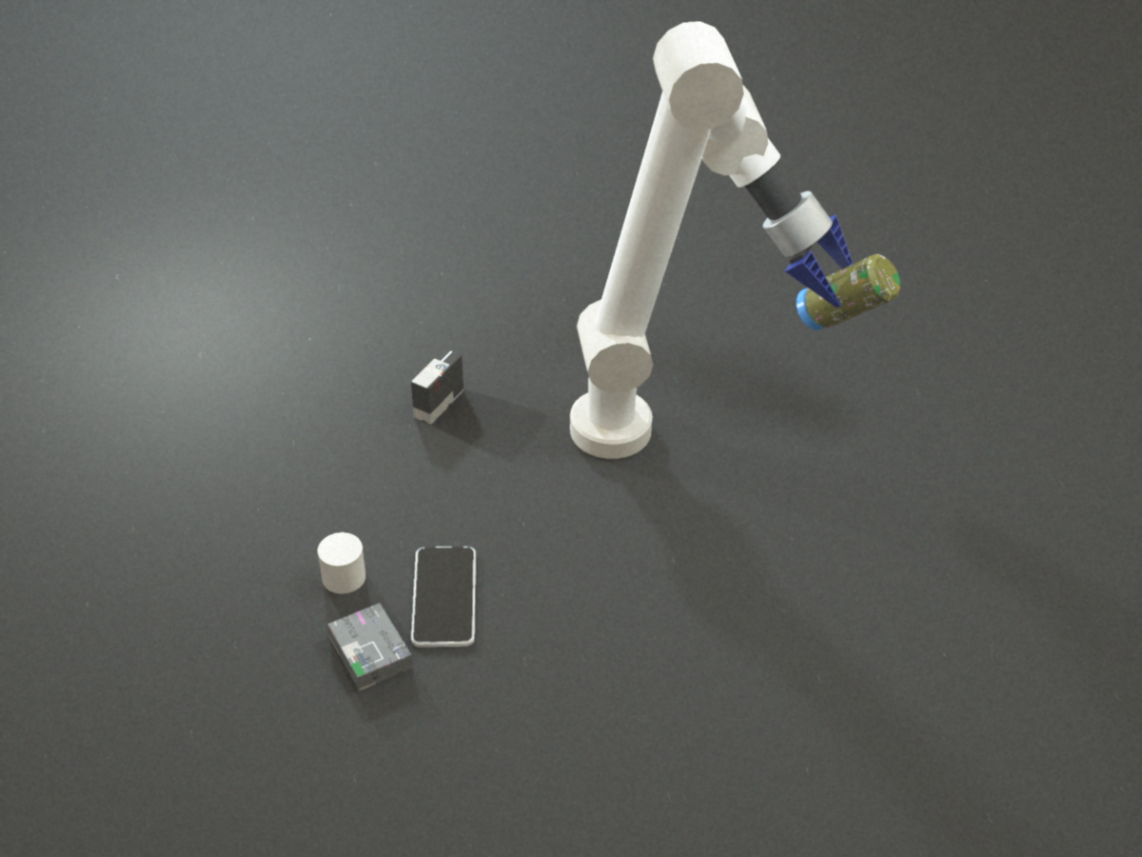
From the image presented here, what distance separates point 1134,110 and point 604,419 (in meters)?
1.330

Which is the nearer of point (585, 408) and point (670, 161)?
point (670, 161)

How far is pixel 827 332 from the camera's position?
7.100 feet

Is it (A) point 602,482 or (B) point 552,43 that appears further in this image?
(B) point 552,43

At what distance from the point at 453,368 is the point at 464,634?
1.410 ft

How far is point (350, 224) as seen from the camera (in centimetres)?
234.8

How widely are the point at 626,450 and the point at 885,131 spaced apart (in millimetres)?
965

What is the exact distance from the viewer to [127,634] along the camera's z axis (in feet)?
5.683

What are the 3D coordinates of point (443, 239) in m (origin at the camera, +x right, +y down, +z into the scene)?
(-0.203, -0.302, 2.321)

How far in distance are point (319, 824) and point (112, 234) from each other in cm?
115.8

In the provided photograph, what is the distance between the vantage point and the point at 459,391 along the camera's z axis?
2046 mm

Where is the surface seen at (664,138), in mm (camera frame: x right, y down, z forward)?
(107, -332, 1662)

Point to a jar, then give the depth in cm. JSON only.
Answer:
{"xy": [851, 292], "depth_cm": 184.9}

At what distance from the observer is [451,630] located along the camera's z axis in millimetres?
1733

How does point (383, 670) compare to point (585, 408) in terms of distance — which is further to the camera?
point (585, 408)

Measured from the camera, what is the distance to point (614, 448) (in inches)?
76.51

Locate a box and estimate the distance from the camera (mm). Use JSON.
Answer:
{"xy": [369, 647], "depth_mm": 1691}

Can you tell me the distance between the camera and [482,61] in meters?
2.736

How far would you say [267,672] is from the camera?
1.694m
